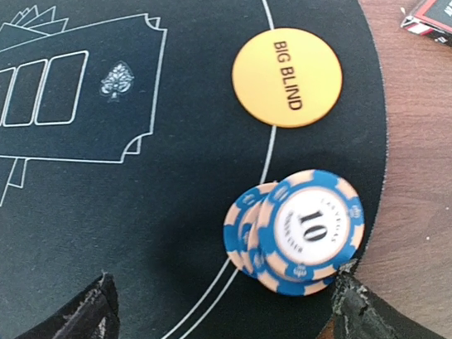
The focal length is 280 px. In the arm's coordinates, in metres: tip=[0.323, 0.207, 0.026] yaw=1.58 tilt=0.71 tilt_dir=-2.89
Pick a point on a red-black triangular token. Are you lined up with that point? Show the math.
Red-black triangular token: at (445, 7)
Spot straight below the gripper: (230, 284)
Gap right in the picture ≈ 0.126 m
Gap up in the picture ≈ 0.126 m
Picture right, in the arm's axes = (cos(yaw), sin(yaw)) = (cos(1.58), sin(1.58)) = (-0.009, 1.000)
Picture up, in the arm's axes = (-sin(yaw), cos(yaw)) = (-1.000, -0.009)
Move = gap right * picture right + gap up * picture up = 0.126 * (-0.009, 1.000) + 0.126 * (-1.000, -0.009) = (-0.127, 0.125) m
Goal = tip + move = (0.323, 0.207) + (-0.127, 0.125) = (0.196, 0.332) m
Distance to move = sqrt((-0.127)^2 + 0.125^2) = 0.178 m
Lined up (within 0.02 m)? 0.178 >= 0.02, so no
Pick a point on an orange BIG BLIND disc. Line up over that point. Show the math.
Orange BIG BLIND disc: at (288, 78)
Spot straight below the gripper: (230, 284)
Gap right in the picture ≈ 0.029 m
Gap up in the picture ≈ 0.086 m
Picture right, in the arm's axes = (cos(yaw), sin(yaw)) = (cos(1.58), sin(1.58)) = (-0.009, 1.000)
Picture up, in the arm's axes = (-sin(yaw), cos(yaw)) = (-1.000, -0.009)
Move = gap right * picture right + gap up * picture up = 0.029 * (-0.009, 1.000) + 0.086 * (-1.000, -0.009) = (-0.086, 0.028) m
Goal = tip + move = (0.323, 0.207) + (-0.086, 0.028) = (0.237, 0.235) m
Distance to move = sqrt((-0.086)^2 + 0.028^2) = 0.090 m
Lined up before moving (within 0.02 m)? 0.090 >= 0.02, so no
